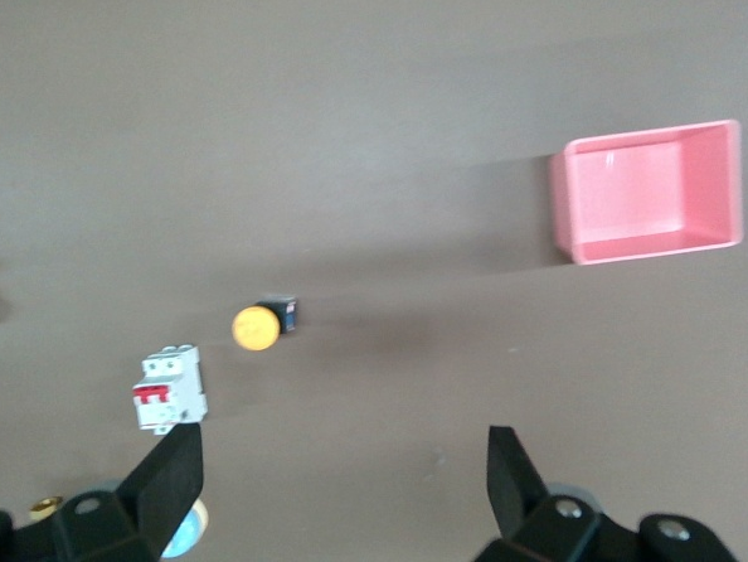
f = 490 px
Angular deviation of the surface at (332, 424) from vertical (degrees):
90
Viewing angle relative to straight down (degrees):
9
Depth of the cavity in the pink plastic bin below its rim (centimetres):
6.6
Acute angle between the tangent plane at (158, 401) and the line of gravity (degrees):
74
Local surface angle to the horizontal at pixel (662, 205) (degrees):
1
